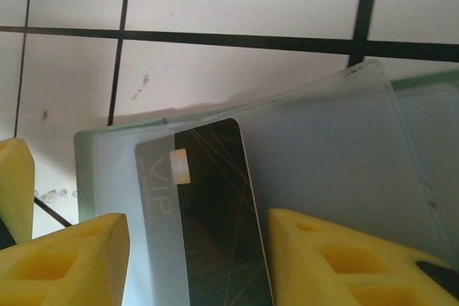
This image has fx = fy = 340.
### Question for the scene: gripper goes 3 centimeters ahead in its facing direction — is the black VIP credit card at (194, 174) still beyond it?
Options: No | Yes
No

### What's the planar correction from the current tool axis to the black VIP credit card at (194, 174)?
Left by 0.1 centimeters / up by 0.6 centimeters.

